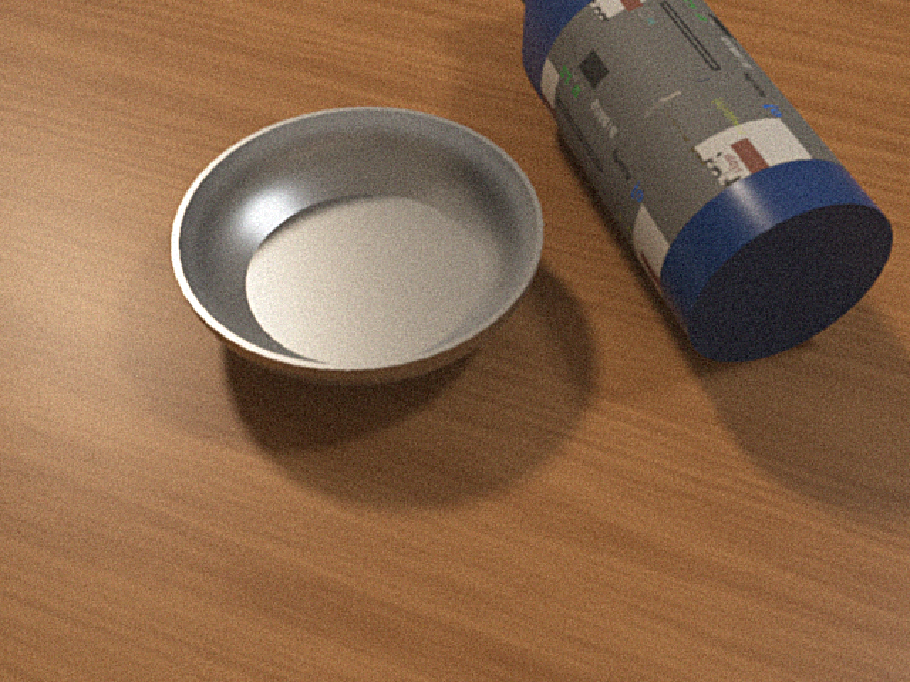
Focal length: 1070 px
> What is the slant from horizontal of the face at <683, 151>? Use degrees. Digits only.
37
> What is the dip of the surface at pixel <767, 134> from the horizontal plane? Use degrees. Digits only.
3
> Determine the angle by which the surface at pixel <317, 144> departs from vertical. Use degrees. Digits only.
30
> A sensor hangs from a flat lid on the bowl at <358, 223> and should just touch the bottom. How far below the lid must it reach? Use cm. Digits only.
1.8
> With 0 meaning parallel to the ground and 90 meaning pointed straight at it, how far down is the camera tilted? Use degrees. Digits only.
51
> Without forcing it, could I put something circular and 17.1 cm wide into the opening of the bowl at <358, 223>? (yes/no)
no
